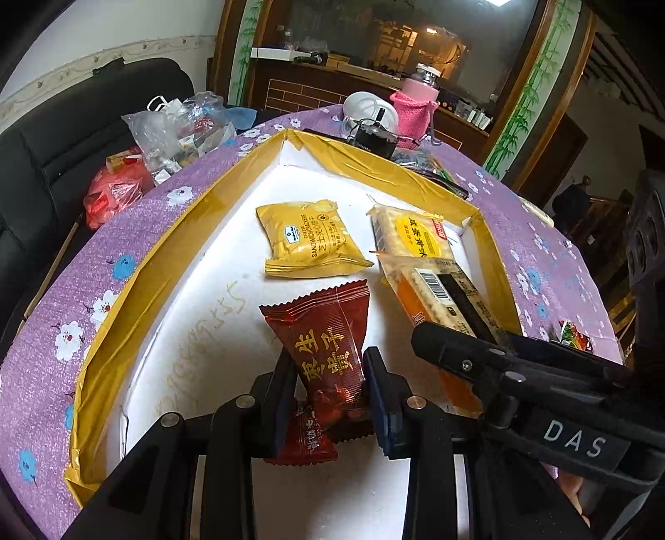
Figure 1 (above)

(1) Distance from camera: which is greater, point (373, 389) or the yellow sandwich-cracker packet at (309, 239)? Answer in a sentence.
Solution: Of point (373, 389) and the yellow sandwich-cracker packet at (309, 239), the more distant from the viewpoint is the yellow sandwich-cracker packet at (309, 239).
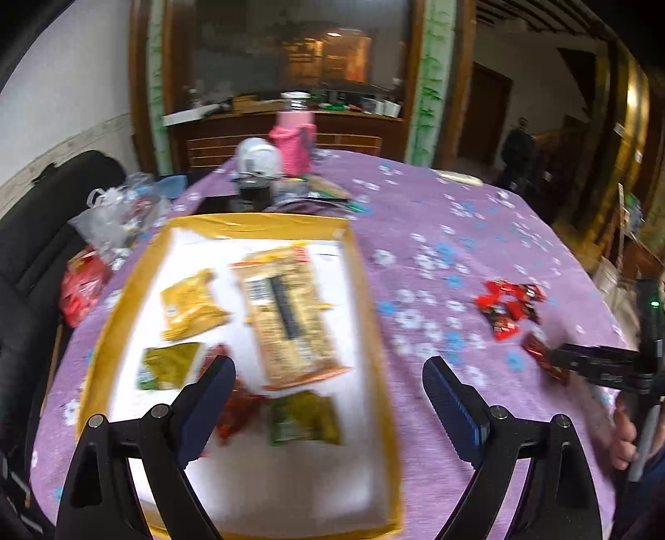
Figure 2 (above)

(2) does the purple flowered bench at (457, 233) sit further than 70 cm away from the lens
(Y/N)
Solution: N.
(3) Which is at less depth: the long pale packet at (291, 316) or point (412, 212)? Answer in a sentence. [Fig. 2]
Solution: Of point (412, 212) and the long pale packet at (291, 316), the one nearer the lens is the long pale packet at (291, 316).
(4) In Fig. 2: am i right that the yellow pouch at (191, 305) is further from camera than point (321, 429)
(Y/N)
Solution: Y.
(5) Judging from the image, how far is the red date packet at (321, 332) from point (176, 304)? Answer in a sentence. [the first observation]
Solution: Taking depth into account, the red date packet at (321, 332) and point (176, 304) are 9.2 cm apart.
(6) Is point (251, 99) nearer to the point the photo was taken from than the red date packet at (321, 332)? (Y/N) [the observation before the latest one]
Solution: N.
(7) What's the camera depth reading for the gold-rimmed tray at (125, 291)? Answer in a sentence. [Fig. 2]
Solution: The gold-rimmed tray at (125, 291) appears at a camera distance of 19.0 cm.
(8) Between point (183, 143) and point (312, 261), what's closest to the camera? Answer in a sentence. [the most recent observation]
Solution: Weighing point (183, 143) against point (312, 261) for camera distance, the nearer is point (312, 261).
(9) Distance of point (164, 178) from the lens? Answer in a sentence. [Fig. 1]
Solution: Point (164, 178) is at a depth of 63.0 cm.
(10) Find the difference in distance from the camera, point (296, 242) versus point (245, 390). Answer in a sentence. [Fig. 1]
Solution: The distance from the camera to point (296, 242) exceeds that to point (245, 390) by 2.8 cm.
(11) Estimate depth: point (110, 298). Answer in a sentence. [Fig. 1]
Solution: The camera is separated from point (110, 298) by 11.9 cm.
